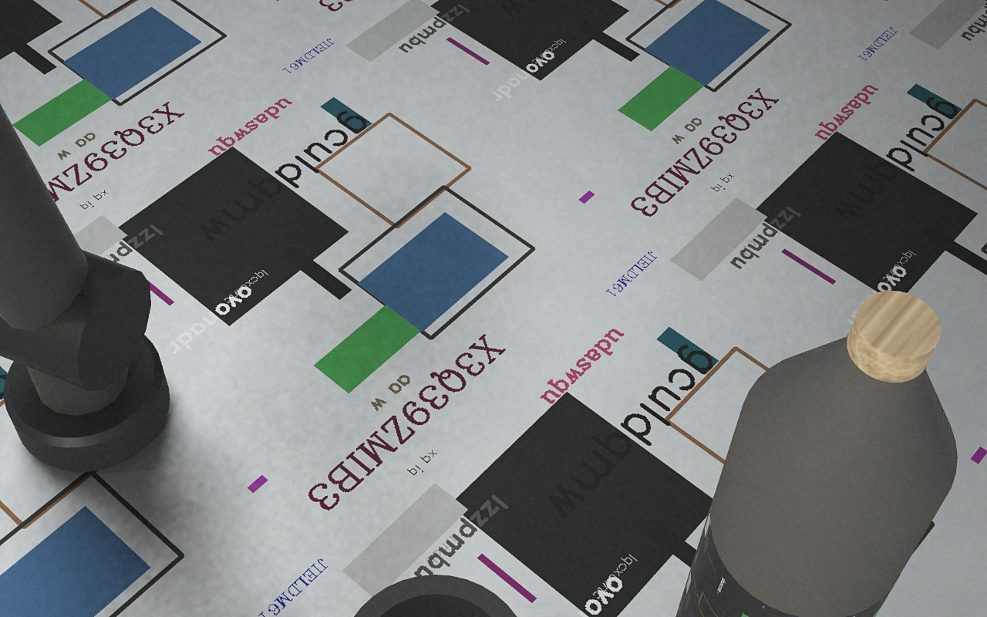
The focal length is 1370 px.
the spot at pixel 776,439/the spot at pixel 92,457 closer to camera: spot at pixel 776,439
range to the bottle at pixel 829,475 (inches): 20.6
camera-to-spot at pixel 83,429 distance (inches): 30.6
farther-by the spot at pixel 11,168 vs the spot at pixel 880,380 (inches): 4.7
Euclidean distance the bottle at pixel 829,475 to the spot at pixel 2,335 (inches): 17.2
distance from camera to the spot at pixel 258,589 (inches): 29.9
